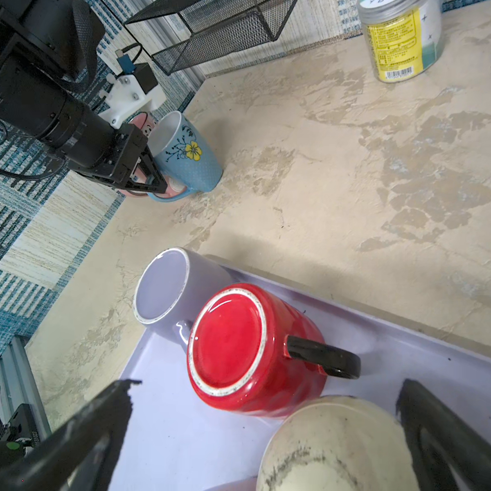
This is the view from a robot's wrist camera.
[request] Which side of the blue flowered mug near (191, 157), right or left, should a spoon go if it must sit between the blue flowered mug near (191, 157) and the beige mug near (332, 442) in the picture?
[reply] Right
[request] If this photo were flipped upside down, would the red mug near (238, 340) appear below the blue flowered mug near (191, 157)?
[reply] No
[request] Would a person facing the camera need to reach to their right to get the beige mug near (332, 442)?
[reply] No
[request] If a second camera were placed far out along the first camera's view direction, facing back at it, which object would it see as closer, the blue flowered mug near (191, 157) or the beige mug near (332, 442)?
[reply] The blue flowered mug
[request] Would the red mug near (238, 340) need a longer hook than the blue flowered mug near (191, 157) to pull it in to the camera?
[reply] No
